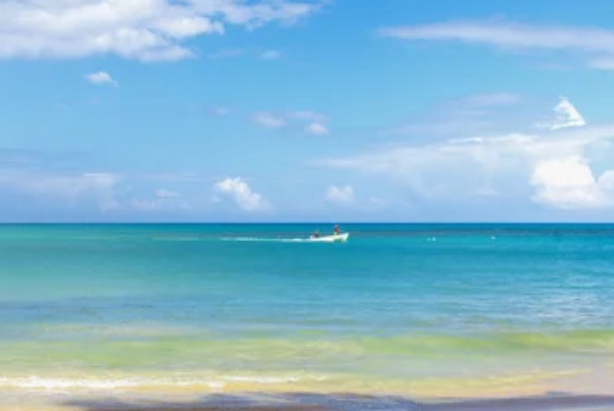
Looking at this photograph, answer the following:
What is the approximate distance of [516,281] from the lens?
1740 inches

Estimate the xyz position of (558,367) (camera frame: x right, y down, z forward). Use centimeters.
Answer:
(521, 339, 1857)

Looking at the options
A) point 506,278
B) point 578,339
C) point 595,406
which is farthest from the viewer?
point 506,278

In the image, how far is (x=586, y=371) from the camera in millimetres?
18218

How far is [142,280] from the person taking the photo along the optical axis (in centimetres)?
4322

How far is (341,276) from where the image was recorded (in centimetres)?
4717

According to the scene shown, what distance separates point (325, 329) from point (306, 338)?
1.96 metres

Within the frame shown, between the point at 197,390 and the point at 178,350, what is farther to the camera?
the point at 178,350

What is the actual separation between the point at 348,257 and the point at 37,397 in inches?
2291

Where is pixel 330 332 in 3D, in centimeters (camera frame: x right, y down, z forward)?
(63, 343, 2345)

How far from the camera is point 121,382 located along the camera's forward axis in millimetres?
15666

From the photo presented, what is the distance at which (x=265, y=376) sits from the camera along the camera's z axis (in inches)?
652

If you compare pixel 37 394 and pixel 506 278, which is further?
pixel 506 278

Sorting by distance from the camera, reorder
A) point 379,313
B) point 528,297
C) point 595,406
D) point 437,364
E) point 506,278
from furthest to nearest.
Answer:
point 506,278
point 528,297
point 379,313
point 437,364
point 595,406

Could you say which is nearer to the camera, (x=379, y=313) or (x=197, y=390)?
(x=197, y=390)

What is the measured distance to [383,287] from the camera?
39981 millimetres

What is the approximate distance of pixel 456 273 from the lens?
168 ft

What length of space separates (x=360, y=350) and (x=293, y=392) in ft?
18.0

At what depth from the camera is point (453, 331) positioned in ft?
78.7

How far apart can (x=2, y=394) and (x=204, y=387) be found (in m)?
3.47

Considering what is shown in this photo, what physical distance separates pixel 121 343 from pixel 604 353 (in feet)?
37.2

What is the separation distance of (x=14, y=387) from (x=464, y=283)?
30533 millimetres

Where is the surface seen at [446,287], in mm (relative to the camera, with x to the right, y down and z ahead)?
(6321, 3744, 40343)
